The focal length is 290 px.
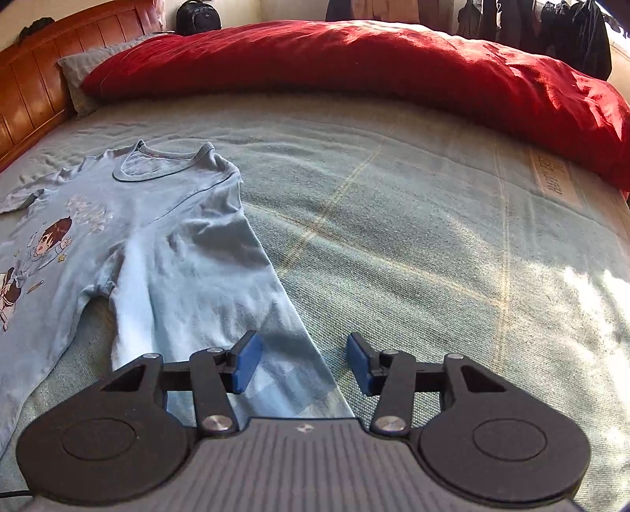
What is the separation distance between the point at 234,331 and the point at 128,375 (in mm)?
97

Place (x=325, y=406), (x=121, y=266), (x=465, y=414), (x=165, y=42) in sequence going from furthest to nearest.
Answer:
(x=165, y=42) > (x=121, y=266) > (x=325, y=406) > (x=465, y=414)

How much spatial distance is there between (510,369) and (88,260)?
1.152 feet

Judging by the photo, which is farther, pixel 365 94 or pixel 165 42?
pixel 165 42

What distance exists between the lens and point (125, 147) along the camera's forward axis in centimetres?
41.9

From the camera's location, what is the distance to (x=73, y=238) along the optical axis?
0.253 m

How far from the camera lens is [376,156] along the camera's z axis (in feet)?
1.007

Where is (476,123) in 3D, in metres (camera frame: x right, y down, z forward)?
(0.284, -0.244, 0.380)

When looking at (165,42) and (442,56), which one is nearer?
(442,56)

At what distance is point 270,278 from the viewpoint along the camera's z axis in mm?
197

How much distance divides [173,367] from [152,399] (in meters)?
0.029

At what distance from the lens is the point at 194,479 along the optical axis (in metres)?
0.040

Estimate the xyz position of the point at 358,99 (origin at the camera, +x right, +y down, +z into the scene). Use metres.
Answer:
(0.094, -0.297, 0.442)

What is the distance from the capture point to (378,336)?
0.555 feet

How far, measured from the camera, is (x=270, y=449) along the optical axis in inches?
1.93

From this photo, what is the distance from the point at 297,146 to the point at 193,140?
175 millimetres

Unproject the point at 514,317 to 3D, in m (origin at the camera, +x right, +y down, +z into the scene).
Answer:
(0.150, 0.033, 0.169)

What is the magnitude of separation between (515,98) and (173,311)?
20.83 inches

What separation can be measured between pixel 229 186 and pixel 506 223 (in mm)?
267

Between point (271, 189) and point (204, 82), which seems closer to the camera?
point (271, 189)

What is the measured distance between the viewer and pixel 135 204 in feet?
0.919

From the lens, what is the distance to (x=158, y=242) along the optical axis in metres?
0.225

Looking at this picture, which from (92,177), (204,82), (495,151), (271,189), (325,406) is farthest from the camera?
(204,82)
